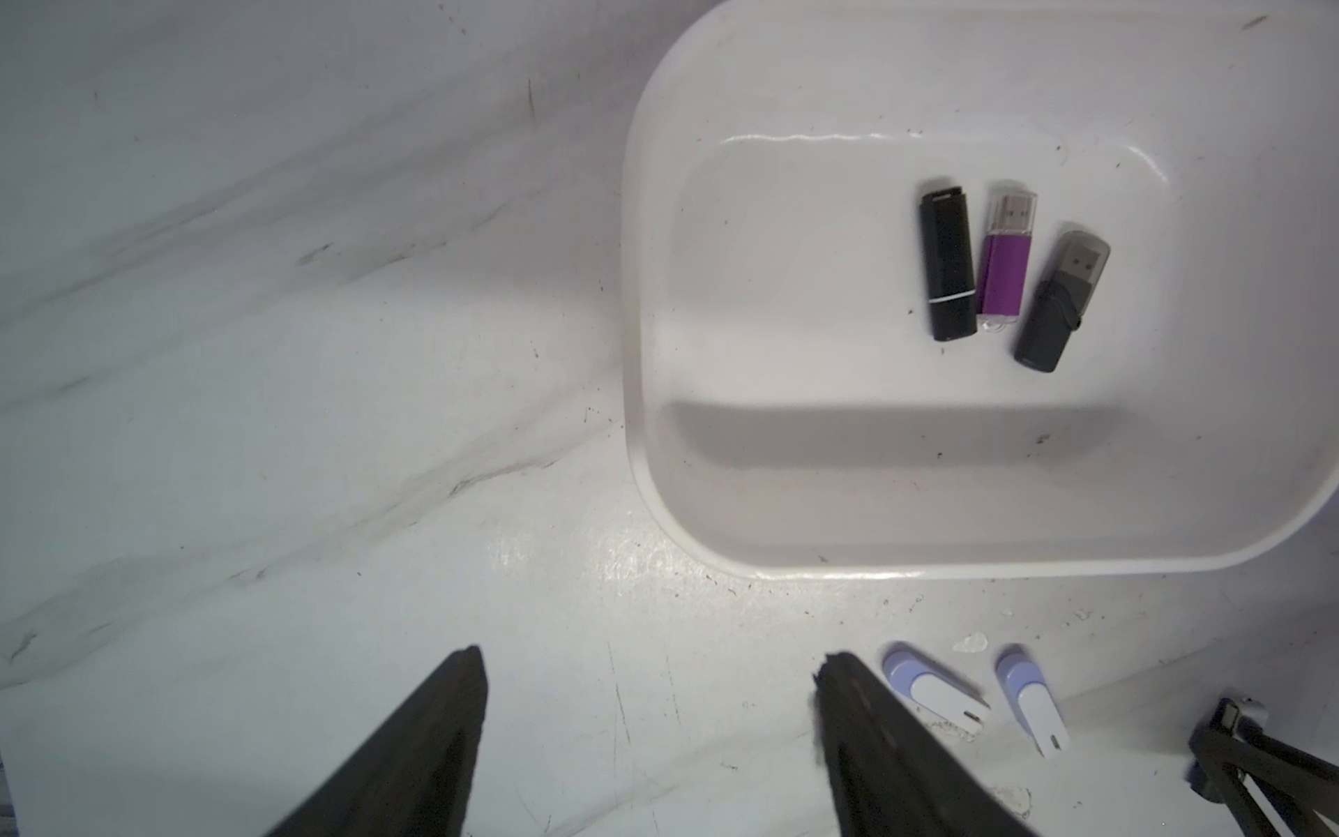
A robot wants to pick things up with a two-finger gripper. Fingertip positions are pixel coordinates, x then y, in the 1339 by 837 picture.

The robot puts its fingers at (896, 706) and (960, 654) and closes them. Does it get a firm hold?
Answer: Yes

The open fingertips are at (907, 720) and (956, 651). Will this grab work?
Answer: Yes

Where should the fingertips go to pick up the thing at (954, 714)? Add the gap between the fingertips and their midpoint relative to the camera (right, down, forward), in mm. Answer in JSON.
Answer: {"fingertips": [[910, 717], [957, 656]], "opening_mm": 39, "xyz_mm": [139, 131, 239]}

